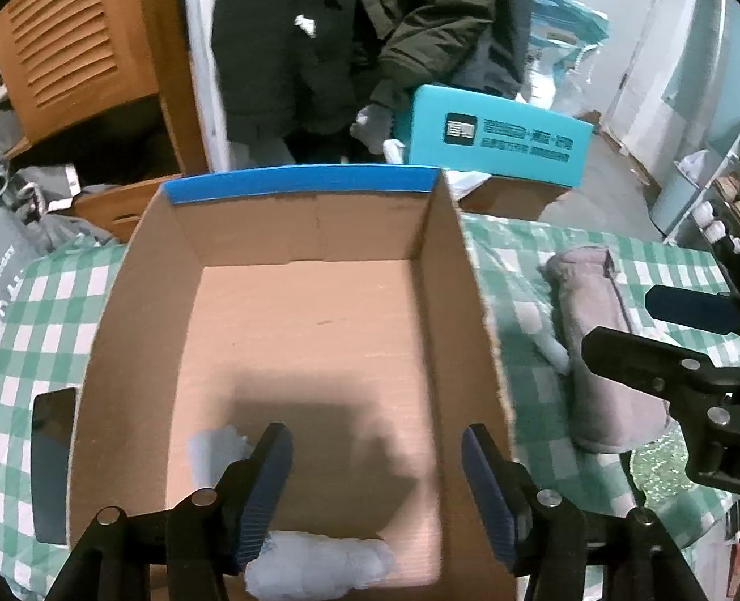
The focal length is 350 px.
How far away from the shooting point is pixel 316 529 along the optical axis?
0.20 meters

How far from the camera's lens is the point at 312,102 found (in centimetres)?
48.2

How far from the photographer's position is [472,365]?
0.18 m

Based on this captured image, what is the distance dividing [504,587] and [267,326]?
0.26 metres

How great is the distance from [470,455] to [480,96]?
51.0 cm

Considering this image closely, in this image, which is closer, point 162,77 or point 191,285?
point 191,285

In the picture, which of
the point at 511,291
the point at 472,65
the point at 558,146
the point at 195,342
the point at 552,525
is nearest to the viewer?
the point at 552,525

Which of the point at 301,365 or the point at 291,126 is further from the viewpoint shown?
the point at 291,126

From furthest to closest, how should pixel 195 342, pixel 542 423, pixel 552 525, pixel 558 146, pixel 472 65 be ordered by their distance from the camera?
pixel 558 146 → pixel 472 65 → pixel 195 342 → pixel 542 423 → pixel 552 525

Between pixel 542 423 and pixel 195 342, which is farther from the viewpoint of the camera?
pixel 195 342

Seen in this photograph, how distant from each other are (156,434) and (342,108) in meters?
0.51

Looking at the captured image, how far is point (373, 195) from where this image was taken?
0.850 ft

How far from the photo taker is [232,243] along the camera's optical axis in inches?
11.64

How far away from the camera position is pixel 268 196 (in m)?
0.26

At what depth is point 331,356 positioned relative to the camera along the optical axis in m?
0.28

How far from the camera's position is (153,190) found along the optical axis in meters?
0.64

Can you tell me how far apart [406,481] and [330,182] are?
0.22m

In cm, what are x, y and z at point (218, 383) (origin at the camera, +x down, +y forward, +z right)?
(6.5, 25.7, -12.4)

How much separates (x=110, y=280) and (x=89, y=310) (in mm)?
42

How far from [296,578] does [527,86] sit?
0.69 m

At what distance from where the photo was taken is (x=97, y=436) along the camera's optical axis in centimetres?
14.4

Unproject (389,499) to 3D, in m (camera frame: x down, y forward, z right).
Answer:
(0.139, 0.215, 0.014)

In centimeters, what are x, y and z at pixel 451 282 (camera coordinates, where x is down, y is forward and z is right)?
(-1.2, 22.4, 5.3)
